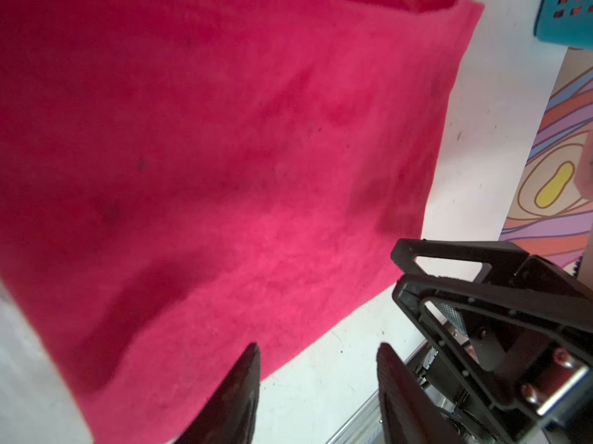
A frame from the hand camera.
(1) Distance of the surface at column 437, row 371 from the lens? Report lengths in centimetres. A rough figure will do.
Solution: Maybe 39 cm.
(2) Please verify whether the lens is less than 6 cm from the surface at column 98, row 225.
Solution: no
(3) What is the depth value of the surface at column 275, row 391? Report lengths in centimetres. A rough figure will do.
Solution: Approximately 20 cm.
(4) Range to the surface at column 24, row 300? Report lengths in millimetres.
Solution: 86 mm from the camera.
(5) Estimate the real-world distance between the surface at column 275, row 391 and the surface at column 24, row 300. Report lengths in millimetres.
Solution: It comes to 166 mm.
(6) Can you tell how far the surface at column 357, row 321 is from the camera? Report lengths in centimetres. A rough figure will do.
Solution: Approximately 24 cm.
